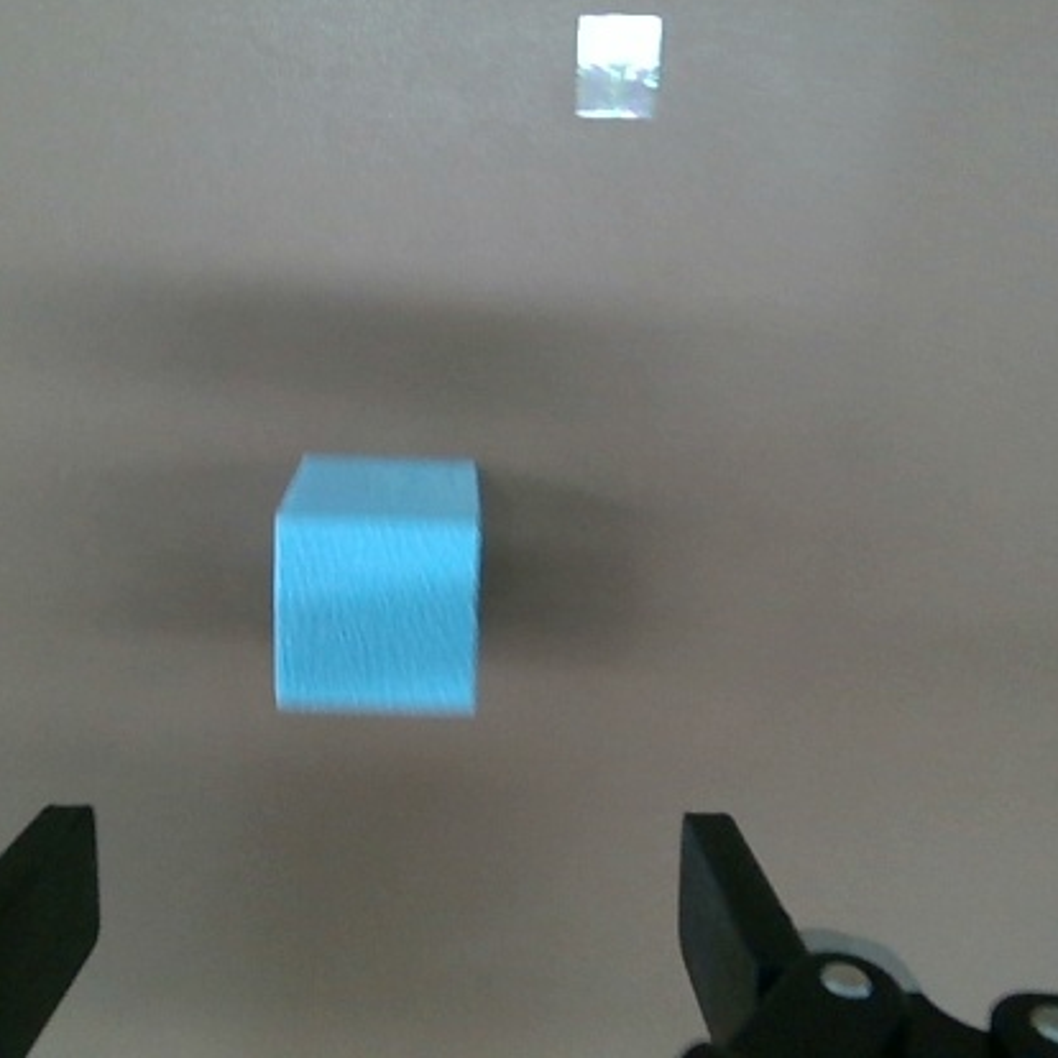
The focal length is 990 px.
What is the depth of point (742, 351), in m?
0.333
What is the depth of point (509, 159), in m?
0.314
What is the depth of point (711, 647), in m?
0.365
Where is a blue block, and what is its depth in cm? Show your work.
Pixel: (376, 532)
Opposite edges: (274, 581), (476, 588)
Size in the image = √((476 − 274)² + (588 − 581)²) = 202 px
Physical size ≈ 5.5 cm
Distance from the camera = focal length × physical size / size in the image = 990 × 5.5 / 202 = 27.0 cm
